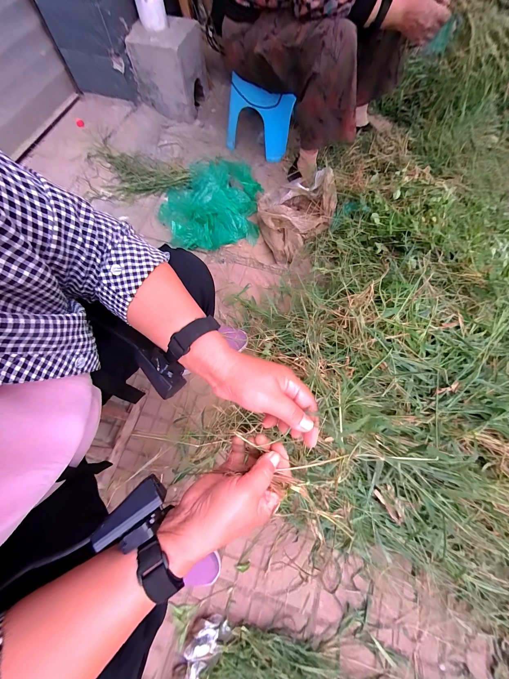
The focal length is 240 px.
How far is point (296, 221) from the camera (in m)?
0.848
